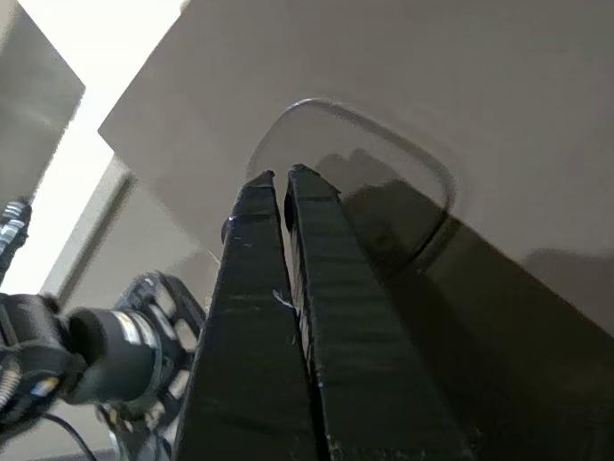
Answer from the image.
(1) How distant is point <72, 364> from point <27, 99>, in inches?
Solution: approx. 33.4 in
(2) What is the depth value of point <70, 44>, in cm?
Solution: approx. 77.9 cm
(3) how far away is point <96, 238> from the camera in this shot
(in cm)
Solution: approx. 80.7 cm
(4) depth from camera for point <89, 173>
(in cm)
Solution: approx. 72.2 cm
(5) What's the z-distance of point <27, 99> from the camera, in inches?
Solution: approx. 43.5 in
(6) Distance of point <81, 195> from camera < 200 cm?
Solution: yes
